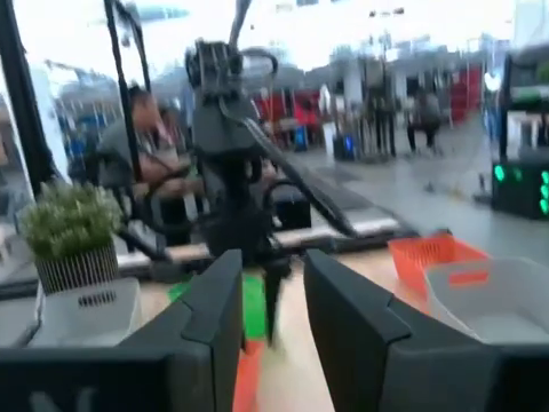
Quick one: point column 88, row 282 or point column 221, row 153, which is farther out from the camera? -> point column 88, row 282
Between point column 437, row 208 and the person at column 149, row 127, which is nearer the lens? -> person at column 149, row 127
